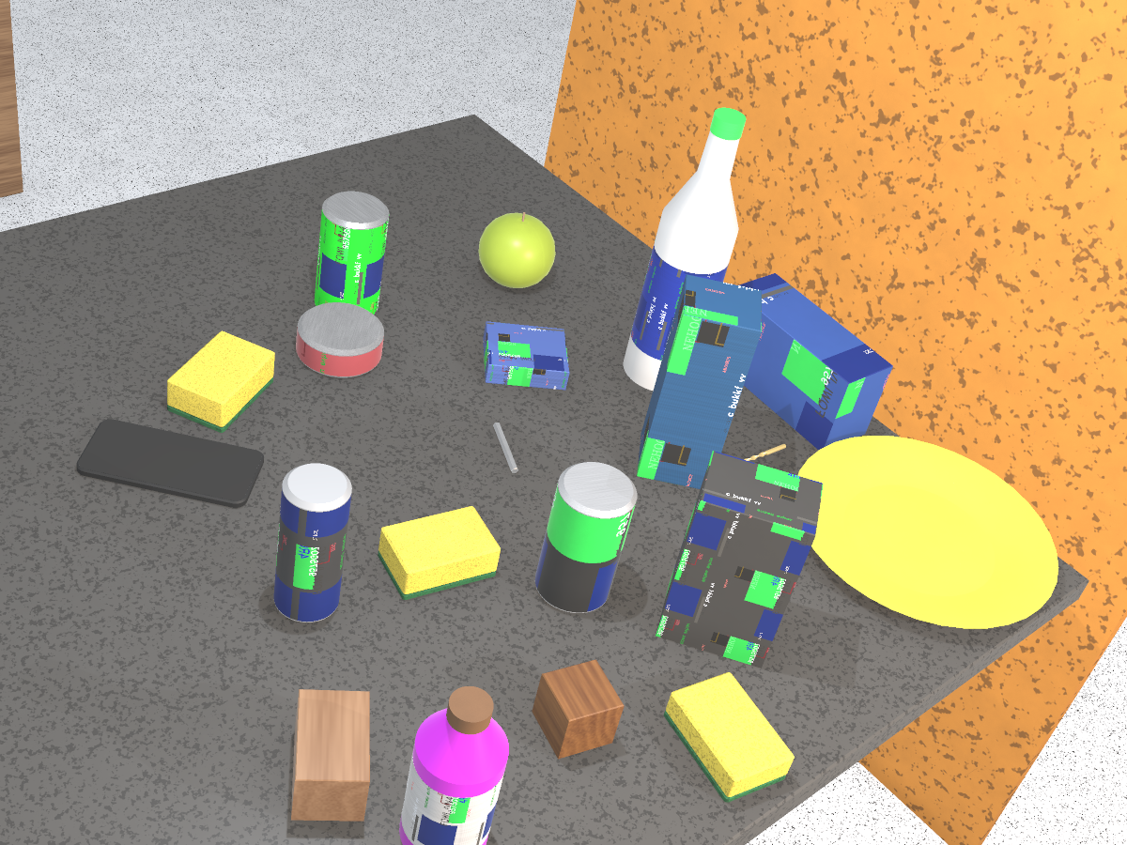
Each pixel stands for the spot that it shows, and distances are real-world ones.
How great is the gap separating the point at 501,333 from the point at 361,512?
0.28 metres

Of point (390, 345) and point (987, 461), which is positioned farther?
point (987, 461)

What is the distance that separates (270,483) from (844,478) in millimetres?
555

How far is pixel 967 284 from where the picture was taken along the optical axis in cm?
156.7

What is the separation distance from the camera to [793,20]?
5.345 ft

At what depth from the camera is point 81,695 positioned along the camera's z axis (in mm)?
1076

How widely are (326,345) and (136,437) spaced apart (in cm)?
20.4

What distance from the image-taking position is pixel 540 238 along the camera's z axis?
5.047 feet

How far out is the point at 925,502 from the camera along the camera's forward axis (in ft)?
4.66

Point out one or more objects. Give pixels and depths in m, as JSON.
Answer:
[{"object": "can", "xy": [351, 250], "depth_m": 1.418}]

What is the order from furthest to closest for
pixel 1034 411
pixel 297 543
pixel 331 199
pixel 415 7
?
1. pixel 415 7
2. pixel 1034 411
3. pixel 331 199
4. pixel 297 543

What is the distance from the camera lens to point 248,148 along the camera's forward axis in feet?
9.38

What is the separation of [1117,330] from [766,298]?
1.154ft

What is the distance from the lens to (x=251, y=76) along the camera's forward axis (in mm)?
3080

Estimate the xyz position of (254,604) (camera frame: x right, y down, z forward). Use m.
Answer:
(-0.252, 0.148, 1.173)

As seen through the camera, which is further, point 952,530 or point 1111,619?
point 1111,619

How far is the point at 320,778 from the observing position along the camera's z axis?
100.1cm

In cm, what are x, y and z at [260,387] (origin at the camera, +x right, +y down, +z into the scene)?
(-28.7, -3.3, 136.3)
